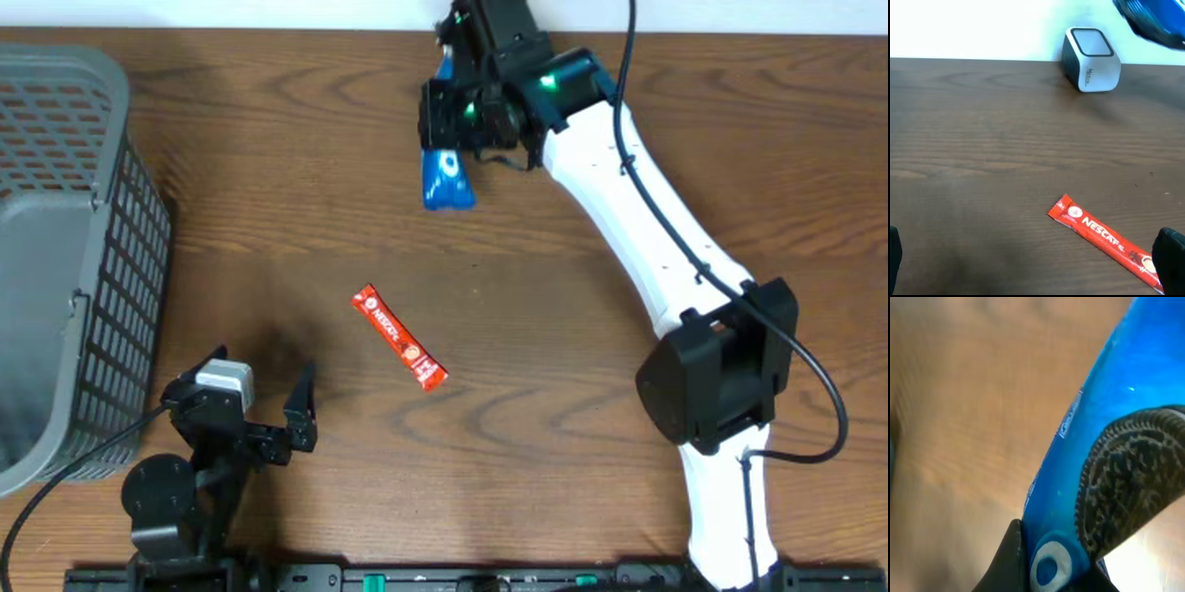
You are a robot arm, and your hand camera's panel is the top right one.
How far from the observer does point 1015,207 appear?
29.2 centimetres

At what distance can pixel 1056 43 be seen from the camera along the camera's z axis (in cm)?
60.1

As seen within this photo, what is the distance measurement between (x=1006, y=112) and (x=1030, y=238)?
0.745 ft

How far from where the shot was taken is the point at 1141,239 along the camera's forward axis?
0.925 feet

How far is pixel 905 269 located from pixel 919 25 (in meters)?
0.475

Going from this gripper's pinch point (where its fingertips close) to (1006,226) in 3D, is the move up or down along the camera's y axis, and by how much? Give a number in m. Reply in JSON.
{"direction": "down", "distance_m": 0.047}

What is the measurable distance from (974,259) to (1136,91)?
18.26 inches

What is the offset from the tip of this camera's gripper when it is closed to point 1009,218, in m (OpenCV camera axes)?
(-0.025, 0.041, 0.184)

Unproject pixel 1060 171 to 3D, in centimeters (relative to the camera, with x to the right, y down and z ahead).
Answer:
(2.9, 3.1, 34.4)

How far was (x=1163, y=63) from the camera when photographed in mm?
695

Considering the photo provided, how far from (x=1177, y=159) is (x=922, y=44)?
523mm

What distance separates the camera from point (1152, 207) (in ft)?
1.044

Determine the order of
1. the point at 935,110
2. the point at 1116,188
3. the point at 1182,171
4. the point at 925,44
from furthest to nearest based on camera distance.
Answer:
the point at 925,44 > the point at 935,110 > the point at 1182,171 > the point at 1116,188

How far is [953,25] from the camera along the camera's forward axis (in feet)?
1.744

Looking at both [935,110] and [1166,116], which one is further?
[1166,116]

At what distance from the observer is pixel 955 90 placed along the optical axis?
0.465 metres

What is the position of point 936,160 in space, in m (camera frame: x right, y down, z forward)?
(-0.126, 0.017, 0.328)

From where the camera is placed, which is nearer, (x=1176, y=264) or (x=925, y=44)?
(x=1176, y=264)

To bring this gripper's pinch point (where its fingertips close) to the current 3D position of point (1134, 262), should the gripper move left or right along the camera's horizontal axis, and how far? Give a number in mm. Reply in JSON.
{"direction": "right", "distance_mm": 95}

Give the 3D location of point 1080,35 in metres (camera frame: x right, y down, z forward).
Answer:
(0.083, -0.218, 0.522)

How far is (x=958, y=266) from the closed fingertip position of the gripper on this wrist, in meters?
0.169

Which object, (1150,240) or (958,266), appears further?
(1150,240)

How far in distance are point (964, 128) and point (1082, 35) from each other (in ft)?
1.004

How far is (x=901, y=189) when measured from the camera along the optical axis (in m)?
0.288

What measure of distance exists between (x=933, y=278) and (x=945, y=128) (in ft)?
0.704

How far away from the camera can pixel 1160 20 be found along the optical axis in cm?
26.7

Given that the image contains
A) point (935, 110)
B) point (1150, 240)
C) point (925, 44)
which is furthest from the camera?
point (925, 44)
